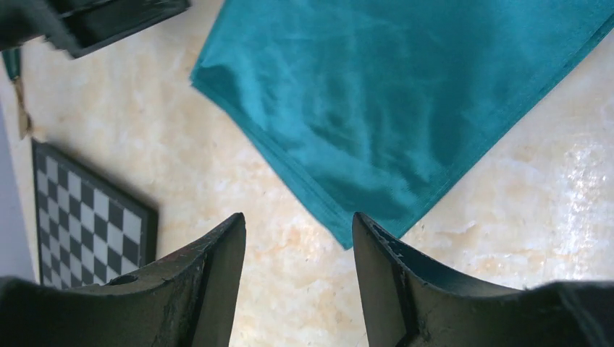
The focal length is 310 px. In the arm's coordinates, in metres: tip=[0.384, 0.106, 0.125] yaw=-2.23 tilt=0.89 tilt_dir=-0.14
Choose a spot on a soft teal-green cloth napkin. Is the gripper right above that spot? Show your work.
Soft teal-green cloth napkin: at (371, 90)
Where the gripper would land: (374, 188)
Gap right in the image ~ -0.004 m
Gap up in the image ~ 0.073 m
Image right, in the arm's axes = (cos(yaw), sin(yaw)) = (cos(-2.23), sin(-2.23)) = (-0.612, -0.790)
Image up, in the arm's axes = (-sin(yaw), cos(yaw)) = (0.790, -0.612)
Move = gap right * image right + gap up * image up = -0.004 * (-0.612, -0.790) + 0.073 * (0.790, -0.612) = (0.060, -0.042) m
Goal = tip + move = (0.384, 0.106) + (0.060, -0.042) = (0.444, 0.064) m
Length of the move = sqrt(0.060**2 + (-0.042)**2) = 0.073 m
Lined up (within 0.02 m)? 0.073 >= 0.02, so no
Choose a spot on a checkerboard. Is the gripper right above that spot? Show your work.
Checkerboard: at (96, 225)
Where the gripper would land: (374, 188)
Gap right in the image ~ -0.396 m
Gap up in the image ~ -0.089 m
Image right, in the arm's axes = (cos(yaw), sin(yaw)) = (cos(-2.23), sin(-2.23)) = (-0.612, -0.790)
Image up, in the arm's axes = (-sin(yaw), cos(yaw)) = (0.790, -0.612)
Move = gap right * image right + gap up * image up = -0.396 * (-0.612, -0.790) + (-0.089) * (0.790, -0.612) = (0.172, 0.367) m
Goal = tip + move = (0.384, 0.106) + (0.172, 0.367) = (0.556, 0.473) m
Length of the move = sqrt(0.172**2 + 0.367**2) = 0.405 m
Lined up (within 0.02 m)? 0.405 >= 0.02, so no
